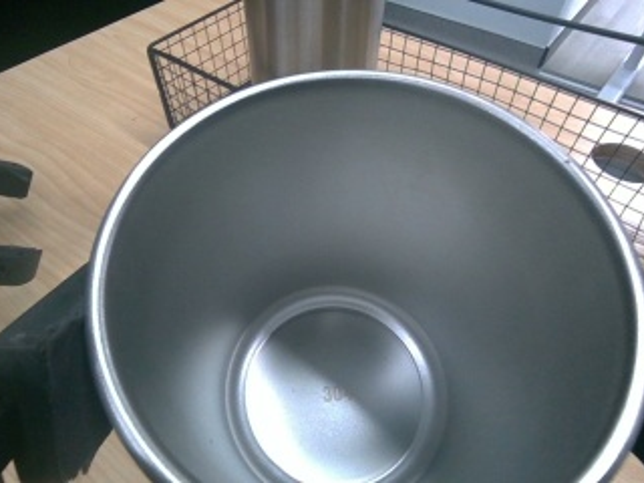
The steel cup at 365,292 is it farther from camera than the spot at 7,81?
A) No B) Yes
A
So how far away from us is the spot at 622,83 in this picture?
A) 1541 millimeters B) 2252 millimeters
A
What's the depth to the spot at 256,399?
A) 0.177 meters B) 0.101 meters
B
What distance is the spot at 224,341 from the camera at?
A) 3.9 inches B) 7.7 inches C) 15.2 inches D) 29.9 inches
A
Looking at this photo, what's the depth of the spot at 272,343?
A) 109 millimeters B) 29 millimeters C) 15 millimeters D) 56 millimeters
A
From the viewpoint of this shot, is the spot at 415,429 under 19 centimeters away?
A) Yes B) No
A
